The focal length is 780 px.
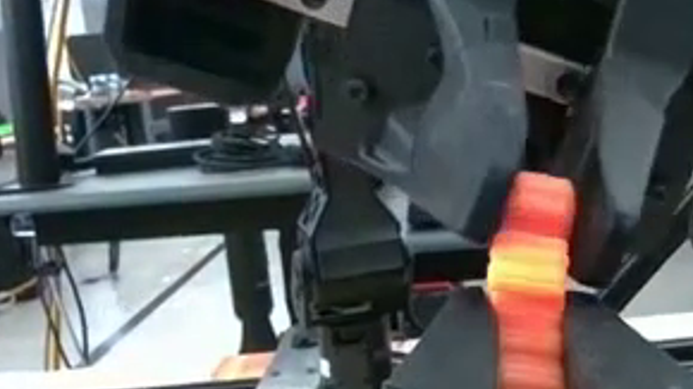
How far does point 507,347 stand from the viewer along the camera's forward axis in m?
0.097

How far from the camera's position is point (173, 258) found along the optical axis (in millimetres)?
4710

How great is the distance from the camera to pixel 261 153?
1047mm

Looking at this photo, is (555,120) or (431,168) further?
(555,120)

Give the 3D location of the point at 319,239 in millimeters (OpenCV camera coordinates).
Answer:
(-17, 32, 561)

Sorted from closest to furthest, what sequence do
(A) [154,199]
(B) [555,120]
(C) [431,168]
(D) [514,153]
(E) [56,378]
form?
1. (D) [514,153]
2. (C) [431,168]
3. (B) [555,120]
4. (E) [56,378]
5. (A) [154,199]

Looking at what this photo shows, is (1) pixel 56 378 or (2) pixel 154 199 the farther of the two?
(2) pixel 154 199

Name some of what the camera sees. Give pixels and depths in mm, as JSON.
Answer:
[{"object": "trinket", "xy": [526, 273], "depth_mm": 99}]

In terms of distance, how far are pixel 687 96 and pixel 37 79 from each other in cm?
99.1

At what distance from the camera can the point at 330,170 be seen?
57.4cm

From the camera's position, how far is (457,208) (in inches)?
4.21

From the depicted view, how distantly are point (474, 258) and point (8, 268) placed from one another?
3.776 m

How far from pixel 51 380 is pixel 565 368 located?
28.95 inches

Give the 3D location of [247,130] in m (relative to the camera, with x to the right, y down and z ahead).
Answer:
(-0.131, -0.089, 1.095)

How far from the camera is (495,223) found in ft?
0.337

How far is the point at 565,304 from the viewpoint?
9.8cm

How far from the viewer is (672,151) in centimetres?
15.1

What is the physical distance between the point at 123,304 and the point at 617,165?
4059mm
